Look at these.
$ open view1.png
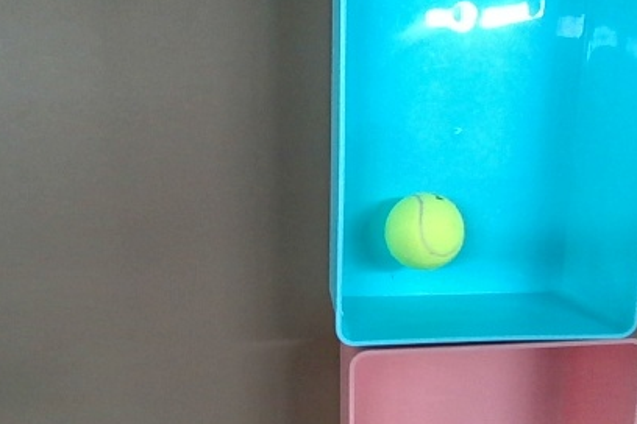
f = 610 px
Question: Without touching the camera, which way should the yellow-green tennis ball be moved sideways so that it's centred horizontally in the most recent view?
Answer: left

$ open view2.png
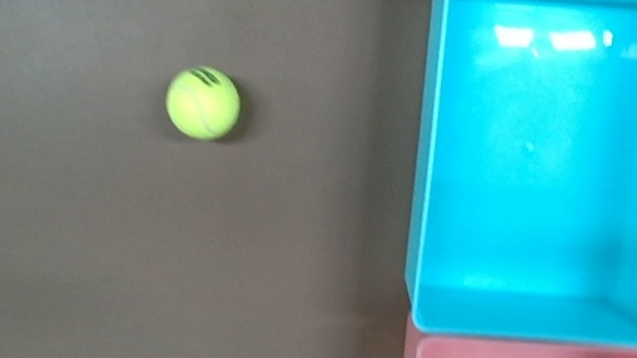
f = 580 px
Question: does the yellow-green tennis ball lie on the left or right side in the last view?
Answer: left

